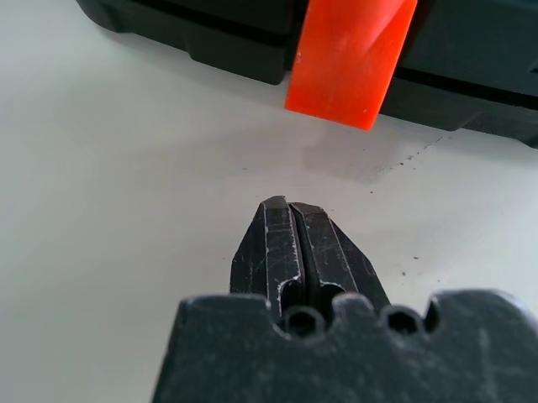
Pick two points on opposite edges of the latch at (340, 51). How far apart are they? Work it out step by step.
Actual size ≈ 2.8 cm
Opposite edges: (299, 41), (395, 66)
Apparent size = √((395 - 299)² + (66 - 41)²) = 99 px
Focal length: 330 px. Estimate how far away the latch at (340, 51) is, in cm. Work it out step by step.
Distance = focal length × actual size / apparent size = 330 × 2.8 / 99 = 9.3 cm
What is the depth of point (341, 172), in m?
0.131
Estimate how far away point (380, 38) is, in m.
0.086
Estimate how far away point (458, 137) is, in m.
0.141
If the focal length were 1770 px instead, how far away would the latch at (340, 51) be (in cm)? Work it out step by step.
Distance = focal length × actual size / apparent size = 1770 × 2.8 / 99 = 50.1 cm
